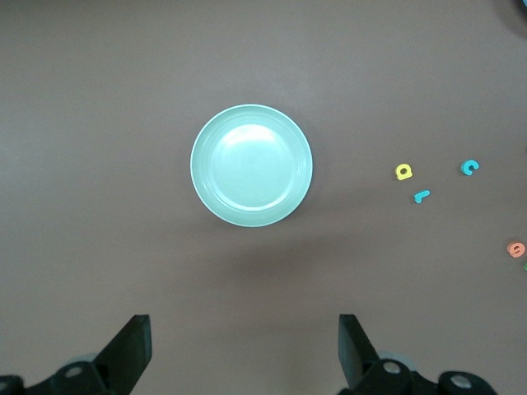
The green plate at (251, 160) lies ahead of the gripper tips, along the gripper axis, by 38 centimeters.
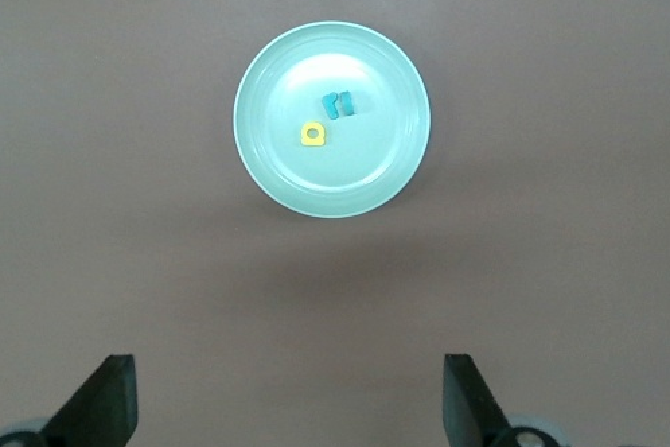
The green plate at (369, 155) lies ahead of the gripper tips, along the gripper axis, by 39 centimeters.
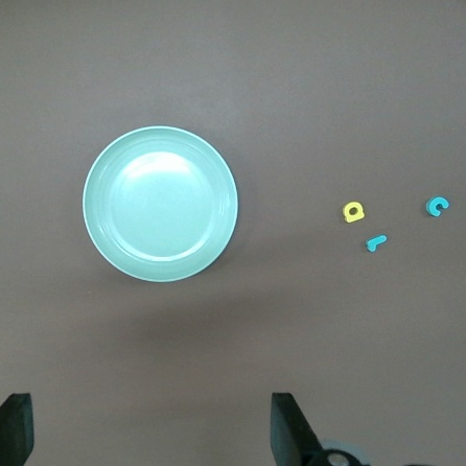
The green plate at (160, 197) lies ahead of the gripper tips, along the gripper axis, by 38 centimeters.
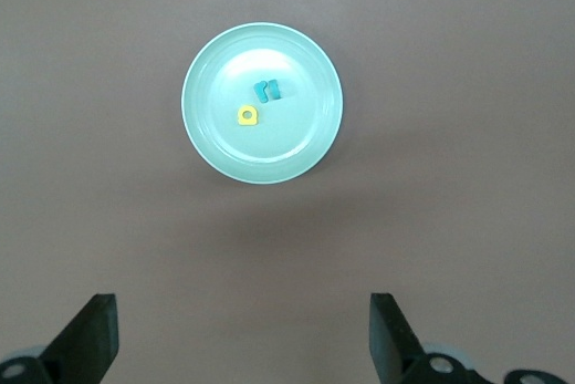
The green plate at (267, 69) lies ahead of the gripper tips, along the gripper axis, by 39 centimeters.
